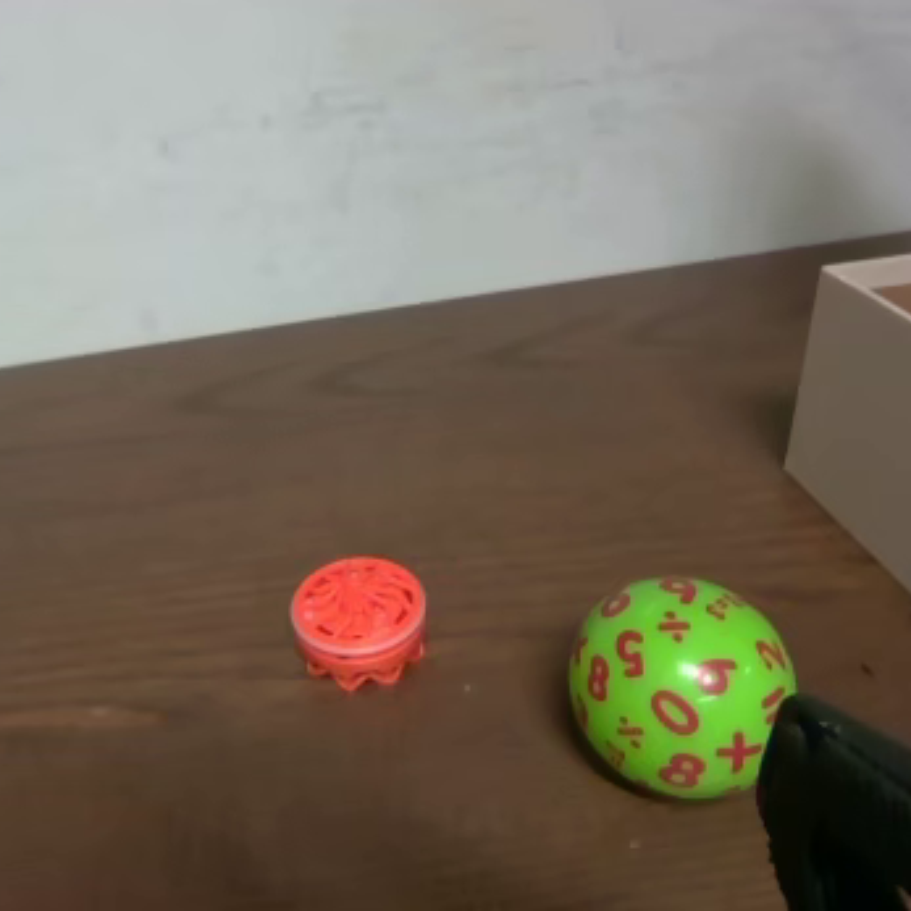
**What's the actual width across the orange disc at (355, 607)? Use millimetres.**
49 mm

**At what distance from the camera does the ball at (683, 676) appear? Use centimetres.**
23.5 cm

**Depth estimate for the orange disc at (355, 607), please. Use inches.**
12.7 in

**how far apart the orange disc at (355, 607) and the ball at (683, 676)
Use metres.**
0.125 m

